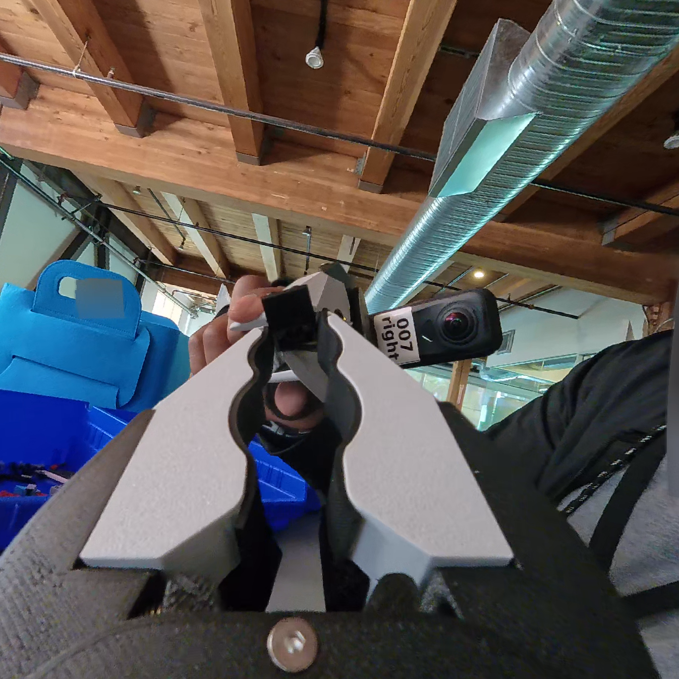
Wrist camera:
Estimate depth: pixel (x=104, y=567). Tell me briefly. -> Maybe 0.06 m.
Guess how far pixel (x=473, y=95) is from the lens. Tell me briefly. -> 2.13 m.
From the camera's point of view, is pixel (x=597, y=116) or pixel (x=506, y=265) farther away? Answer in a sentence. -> The more distant is pixel (x=506, y=265).
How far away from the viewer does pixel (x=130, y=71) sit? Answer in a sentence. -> Its depth is about 3.61 m.
